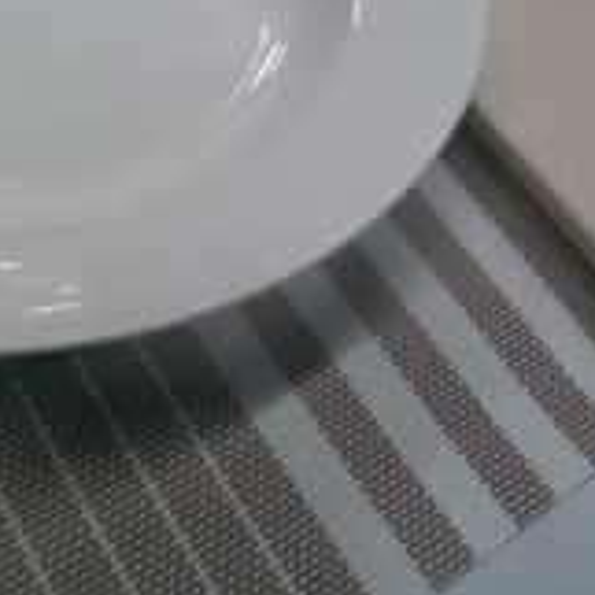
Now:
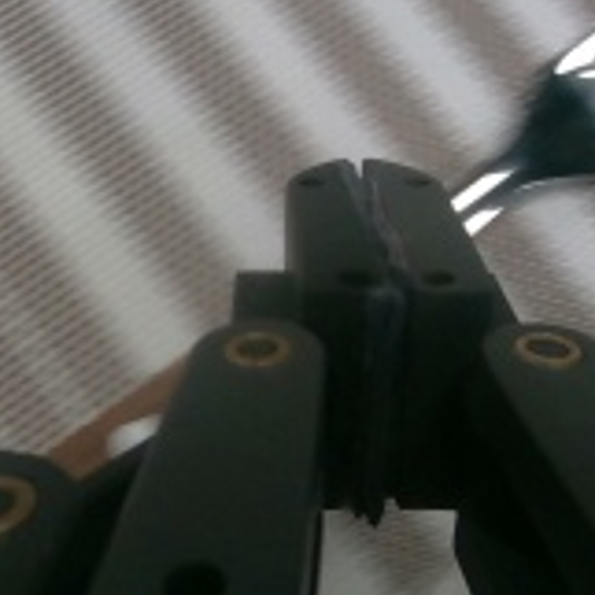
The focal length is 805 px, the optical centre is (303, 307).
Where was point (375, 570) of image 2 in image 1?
out of view
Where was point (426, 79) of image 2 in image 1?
out of view
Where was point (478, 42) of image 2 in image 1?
out of view
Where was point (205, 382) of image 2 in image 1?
on the gripper
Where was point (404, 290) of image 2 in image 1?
out of view
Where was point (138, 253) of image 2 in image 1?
out of view
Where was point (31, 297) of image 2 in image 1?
out of view
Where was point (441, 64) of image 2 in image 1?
out of view
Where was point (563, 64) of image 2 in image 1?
out of view
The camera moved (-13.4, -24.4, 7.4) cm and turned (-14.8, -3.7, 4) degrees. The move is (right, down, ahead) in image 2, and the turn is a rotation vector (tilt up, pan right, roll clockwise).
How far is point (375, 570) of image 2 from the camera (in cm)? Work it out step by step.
Same point in image 1: out of view, so can't triangulate
Depth ~ 12.7 cm
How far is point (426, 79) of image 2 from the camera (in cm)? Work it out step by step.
Same point in image 1: out of view, so can't triangulate
Depth ~ 14.4 cm
